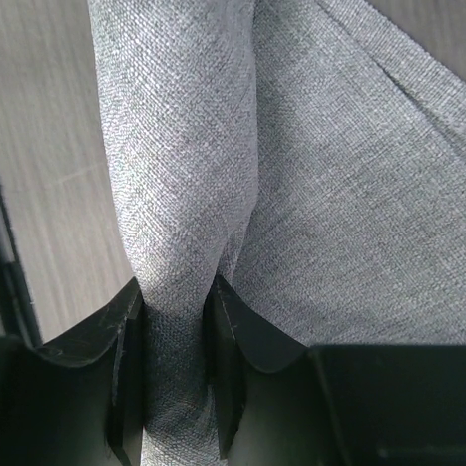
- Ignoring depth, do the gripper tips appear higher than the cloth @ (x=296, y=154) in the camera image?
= no
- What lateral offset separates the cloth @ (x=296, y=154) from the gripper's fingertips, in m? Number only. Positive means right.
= 0.037
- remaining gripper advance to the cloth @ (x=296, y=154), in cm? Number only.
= 1.8
